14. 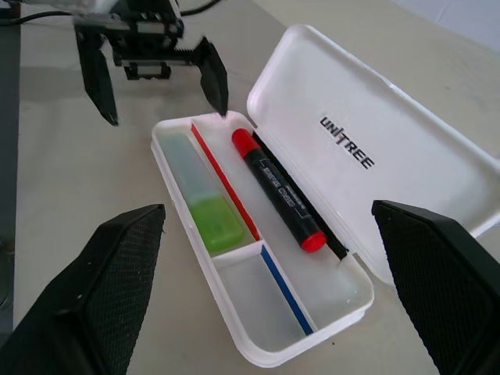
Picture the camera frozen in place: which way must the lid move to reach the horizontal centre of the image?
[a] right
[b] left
b
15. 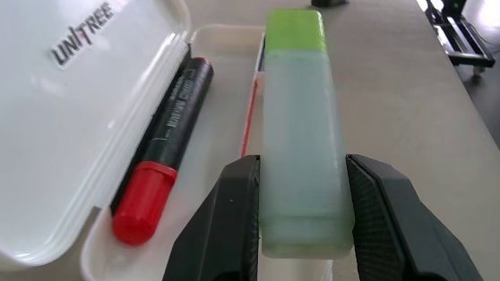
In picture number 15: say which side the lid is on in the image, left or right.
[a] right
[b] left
b
